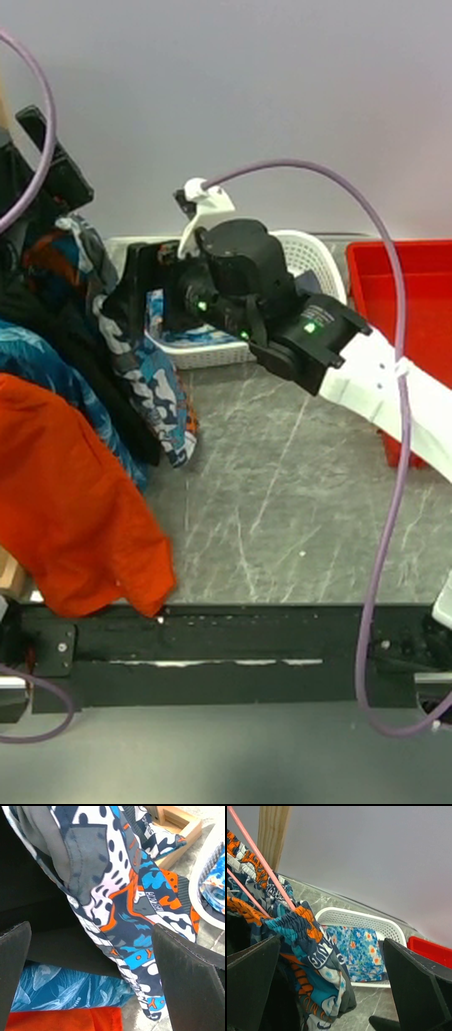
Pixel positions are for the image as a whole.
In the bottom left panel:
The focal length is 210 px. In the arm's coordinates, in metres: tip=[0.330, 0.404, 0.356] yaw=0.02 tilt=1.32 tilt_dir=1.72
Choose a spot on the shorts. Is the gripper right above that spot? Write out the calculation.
Shorts: at (125, 897)
Spot straight below the gripper: (138, 954)
Error right in the picture ≈ -0.003 m
Error up in the picture ≈ 0.062 m
Picture right, in the arm's axes = (cos(yaw), sin(yaw)) = (cos(0.02), sin(0.02)) = (1.000, 0.020)
Picture up, in the arm's axes = (-sin(yaw), cos(yaw)) = (-0.020, 1.000)
Move = error right × picture right + error up × picture up = -0.003 × (1.000, 0.020) + 0.062 × (-0.020, 1.000) = (-0.004, 0.062) m
Goal = tip + move = (0.330, 0.404) + (-0.004, 0.062) = (0.326, 0.466) m
Length of the move = √((-0.004)² + 0.062²) = 0.062 m
Lined up (within 0.02 m)? 0.062 ≥ 0.02, so no
